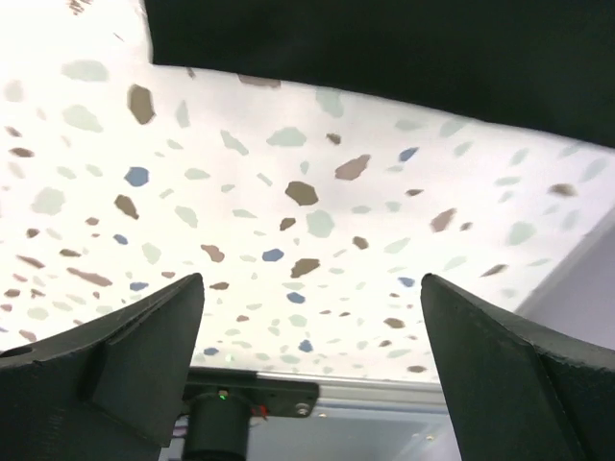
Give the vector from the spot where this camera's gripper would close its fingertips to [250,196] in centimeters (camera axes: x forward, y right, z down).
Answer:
(8.0, -3.8, -4.2)

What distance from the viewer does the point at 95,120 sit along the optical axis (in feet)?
0.64

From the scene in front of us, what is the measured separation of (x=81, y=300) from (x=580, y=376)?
328 mm

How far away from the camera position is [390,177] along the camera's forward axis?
22.3 centimetres

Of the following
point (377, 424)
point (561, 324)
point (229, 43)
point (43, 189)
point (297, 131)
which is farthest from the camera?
point (377, 424)

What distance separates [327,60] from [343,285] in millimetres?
168

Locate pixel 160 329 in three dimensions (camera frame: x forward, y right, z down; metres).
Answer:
(0.107, -0.044, 0.027)

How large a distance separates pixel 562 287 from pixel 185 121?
0.995 ft

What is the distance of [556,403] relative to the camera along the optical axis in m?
0.07

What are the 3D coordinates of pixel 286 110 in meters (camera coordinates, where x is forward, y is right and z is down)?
(0.193, -0.014, -0.064)

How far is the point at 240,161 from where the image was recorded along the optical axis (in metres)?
0.21

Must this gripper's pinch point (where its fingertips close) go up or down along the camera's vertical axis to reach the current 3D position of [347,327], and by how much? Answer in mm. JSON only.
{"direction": "down", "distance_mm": 61}

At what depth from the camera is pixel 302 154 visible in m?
0.21

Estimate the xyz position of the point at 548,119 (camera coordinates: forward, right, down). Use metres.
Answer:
(0.198, 0.123, -0.062)

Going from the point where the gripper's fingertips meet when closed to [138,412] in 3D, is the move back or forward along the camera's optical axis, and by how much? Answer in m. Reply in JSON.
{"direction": "back", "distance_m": 0.055}

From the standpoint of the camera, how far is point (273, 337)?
0.34 meters

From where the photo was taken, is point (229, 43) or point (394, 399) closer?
point (229, 43)

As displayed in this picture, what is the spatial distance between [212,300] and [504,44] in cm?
25.2

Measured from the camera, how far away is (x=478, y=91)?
0.19 meters

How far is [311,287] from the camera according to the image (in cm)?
29.2

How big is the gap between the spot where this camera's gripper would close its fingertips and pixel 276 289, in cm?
14.8

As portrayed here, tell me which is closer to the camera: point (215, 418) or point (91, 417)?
point (91, 417)

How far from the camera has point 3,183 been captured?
0.22 meters

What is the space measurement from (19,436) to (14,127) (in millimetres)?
194

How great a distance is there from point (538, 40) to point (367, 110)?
82 mm

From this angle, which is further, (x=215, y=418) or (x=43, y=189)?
(x=215, y=418)

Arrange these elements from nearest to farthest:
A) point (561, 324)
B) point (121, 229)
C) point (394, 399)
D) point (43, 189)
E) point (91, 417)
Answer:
point (91, 417) < point (43, 189) < point (121, 229) < point (561, 324) < point (394, 399)
